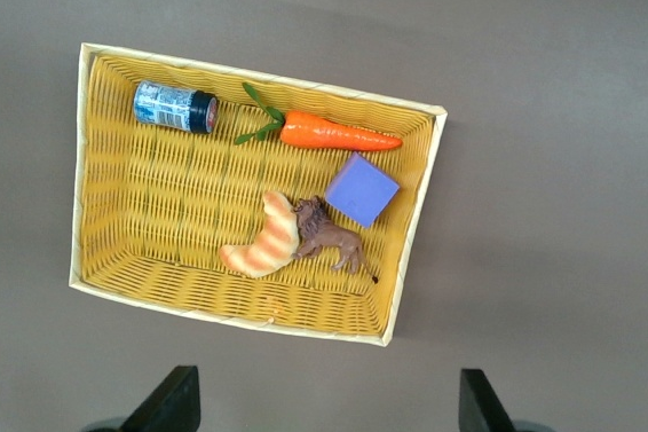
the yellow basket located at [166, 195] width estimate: 38.2 centimeters.
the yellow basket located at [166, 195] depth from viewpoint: 55.4 centimeters.
